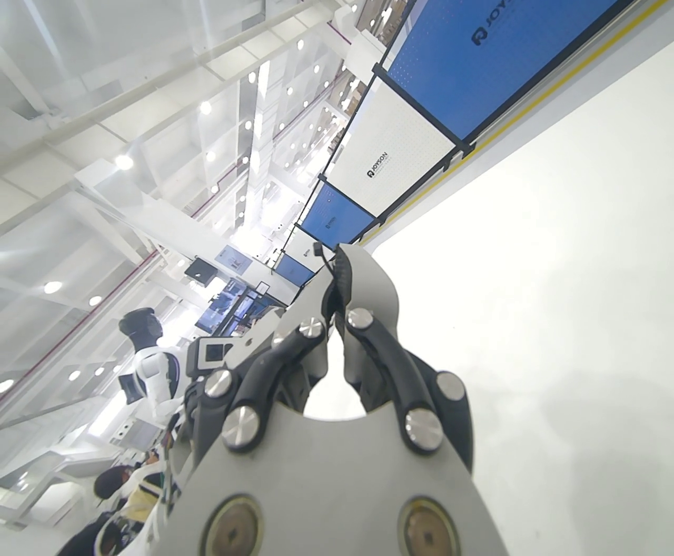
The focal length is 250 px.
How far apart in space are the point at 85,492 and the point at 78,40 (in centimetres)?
866.7

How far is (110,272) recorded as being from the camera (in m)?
5.867

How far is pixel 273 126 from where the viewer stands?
24.425 ft

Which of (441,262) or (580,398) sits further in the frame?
(441,262)

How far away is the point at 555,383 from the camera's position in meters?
0.165

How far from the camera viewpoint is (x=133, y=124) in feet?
15.552

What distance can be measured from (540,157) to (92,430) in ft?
30.259

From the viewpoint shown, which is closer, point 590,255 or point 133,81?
point 590,255

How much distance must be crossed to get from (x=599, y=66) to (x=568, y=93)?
15.1 cm

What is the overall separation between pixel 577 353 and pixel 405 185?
274.7cm

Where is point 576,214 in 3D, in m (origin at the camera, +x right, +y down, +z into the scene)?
(0.222, -0.047, 0.225)

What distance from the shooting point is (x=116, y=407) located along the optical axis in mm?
5877

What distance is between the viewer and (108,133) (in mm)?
4556

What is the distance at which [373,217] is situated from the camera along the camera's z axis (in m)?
3.232

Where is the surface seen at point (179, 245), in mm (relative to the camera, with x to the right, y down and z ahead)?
(-3356, -391, 4848)

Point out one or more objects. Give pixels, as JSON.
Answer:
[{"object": "thin black zip tie", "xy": [317, 248]}]

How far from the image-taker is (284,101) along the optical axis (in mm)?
7432

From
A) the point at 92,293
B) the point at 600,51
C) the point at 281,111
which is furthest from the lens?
the point at 281,111
